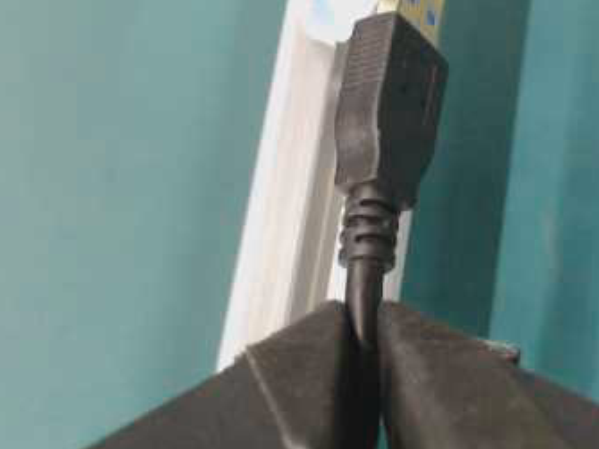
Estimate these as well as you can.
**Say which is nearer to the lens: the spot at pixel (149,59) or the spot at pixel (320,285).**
the spot at pixel (320,285)

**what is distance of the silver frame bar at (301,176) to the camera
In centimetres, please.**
21.4cm

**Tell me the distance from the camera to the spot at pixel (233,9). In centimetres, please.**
25.4cm

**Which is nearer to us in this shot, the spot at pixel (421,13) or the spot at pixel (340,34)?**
the spot at pixel (421,13)

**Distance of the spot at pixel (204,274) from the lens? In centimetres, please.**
23.2cm

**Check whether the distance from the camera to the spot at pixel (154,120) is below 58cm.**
yes

